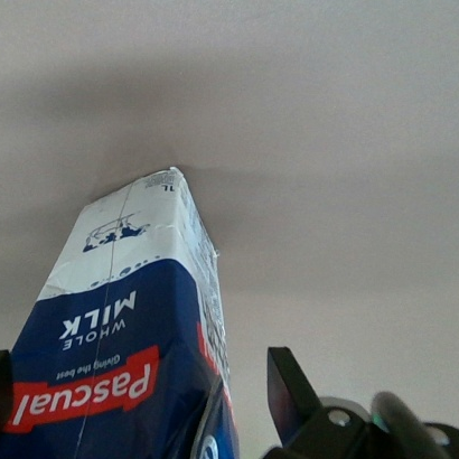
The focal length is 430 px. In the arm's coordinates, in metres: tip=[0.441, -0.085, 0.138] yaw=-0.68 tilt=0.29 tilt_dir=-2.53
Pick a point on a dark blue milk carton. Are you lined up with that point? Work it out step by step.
Dark blue milk carton: pixel (119, 361)
Going straight down, the gripper lands at: (167, 206)
Offset right in the image: about -0.003 m
Offset up in the image: about 0.015 m (measured in the arm's xy plane; from this camera angle, the point appears below the landing spot)
Image right, in the arm's axes = (cos(yaw), sin(yaw)) = (cos(-0.68), sin(-0.68)) = (0.778, -0.629)
Image up, in the arm's axes = (-sin(yaw), cos(yaw)) = (0.629, 0.778)
Move = offset right * image right + offset up * image up = -0.003 * (0.778, -0.629) + 0.015 * (0.629, 0.778) = (0.007, 0.014) m
Goal = tip + move = (0.441, -0.085) + (0.007, 0.014) = (0.448, -0.071) m
Distance to move = sqrt(0.007^2 + 0.014^2) = 0.016 m
Lined up (within 0.02 m)? 0.016 < 0.02, so yes
